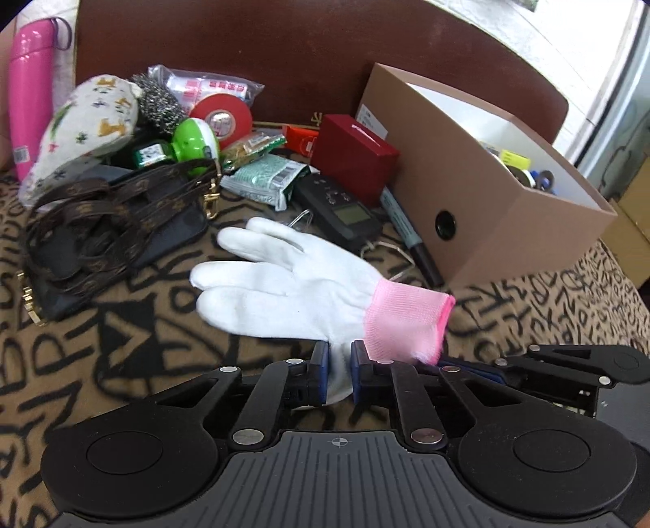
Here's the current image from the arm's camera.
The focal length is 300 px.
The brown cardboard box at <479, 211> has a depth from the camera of 207 millimeters.
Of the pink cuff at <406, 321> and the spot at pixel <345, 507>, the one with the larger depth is the pink cuff at <406, 321>.
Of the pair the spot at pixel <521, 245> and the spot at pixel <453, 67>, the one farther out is the spot at pixel <453, 67>.
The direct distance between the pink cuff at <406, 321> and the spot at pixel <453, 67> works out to 398 millimeters.
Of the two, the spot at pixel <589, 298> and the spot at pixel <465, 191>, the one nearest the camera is the spot at pixel <465, 191>.
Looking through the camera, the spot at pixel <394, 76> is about 276 millimeters away.
